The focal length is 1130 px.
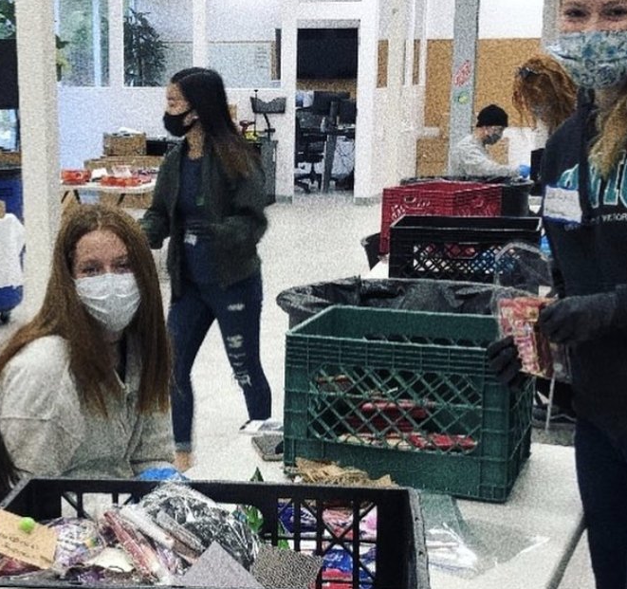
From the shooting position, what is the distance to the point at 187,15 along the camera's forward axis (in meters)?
15.9

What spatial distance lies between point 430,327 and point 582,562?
1838 millimetres

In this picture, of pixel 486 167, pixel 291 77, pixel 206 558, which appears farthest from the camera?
pixel 291 77

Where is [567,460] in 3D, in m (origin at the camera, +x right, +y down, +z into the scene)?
(0.50, 0.33, 2.24)

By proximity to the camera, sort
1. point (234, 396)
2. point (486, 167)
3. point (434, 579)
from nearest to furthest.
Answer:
point (434, 579) → point (234, 396) → point (486, 167)

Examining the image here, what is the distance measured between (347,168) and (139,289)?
45.8 feet

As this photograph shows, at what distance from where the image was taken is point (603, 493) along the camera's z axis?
184 cm

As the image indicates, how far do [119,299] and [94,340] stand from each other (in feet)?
0.44

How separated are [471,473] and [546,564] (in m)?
0.27

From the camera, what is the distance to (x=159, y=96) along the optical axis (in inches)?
542

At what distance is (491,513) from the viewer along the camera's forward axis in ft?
6.33

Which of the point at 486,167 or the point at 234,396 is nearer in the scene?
the point at 234,396

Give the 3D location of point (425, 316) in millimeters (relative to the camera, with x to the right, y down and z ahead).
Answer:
(214, 42, 2179)

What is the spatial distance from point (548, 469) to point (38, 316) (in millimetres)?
1047

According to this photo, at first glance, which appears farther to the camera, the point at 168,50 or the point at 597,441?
the point at 168,50

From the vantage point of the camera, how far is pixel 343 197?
14.5 m

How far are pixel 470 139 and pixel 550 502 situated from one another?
5.57 m

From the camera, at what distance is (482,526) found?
1.86 metres

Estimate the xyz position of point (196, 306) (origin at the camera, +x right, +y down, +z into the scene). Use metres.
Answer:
(-0.44, 0.05, 4.30)

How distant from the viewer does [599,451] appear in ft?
5.99

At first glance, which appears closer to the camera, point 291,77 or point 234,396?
point 234,396

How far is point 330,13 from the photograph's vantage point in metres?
13.6

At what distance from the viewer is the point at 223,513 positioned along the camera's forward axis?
1170 millimetres
